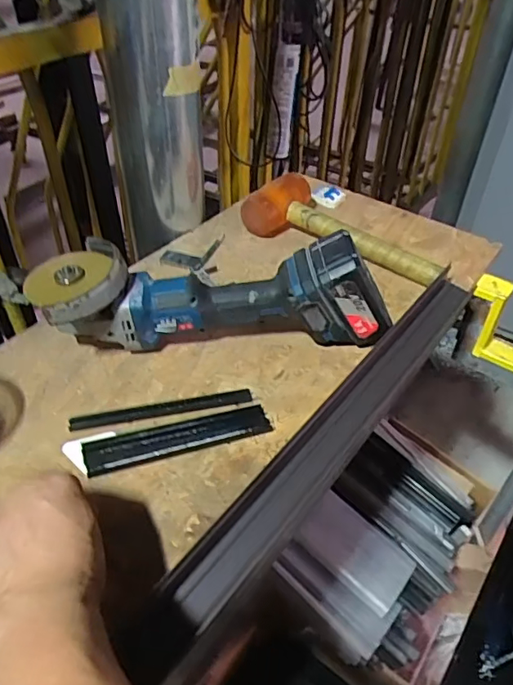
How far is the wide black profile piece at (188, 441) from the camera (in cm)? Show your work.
Edge pixels: (84, 462), (266, 415)
True size ~ 17.7 cm
Size in pixels = sqrt((266 - 84)**2 + (462 - 415)**2) = 188 px
Focal length ~ 530 px
Depth = focal length * true size / size in pixels = 530 * 17.7 / 188 = 49.9 cm
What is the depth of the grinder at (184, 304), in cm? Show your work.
Edge pixels: (25, 295), (377, 286)
True size ~ 38.0 cm
Size in pixels = sqrt((377 - 25)**2 + (295 - 286)**2) = 352 px
Depth = focal length * true size / size in pixels = 530 * 38.0 / 352 = 57.2 cm
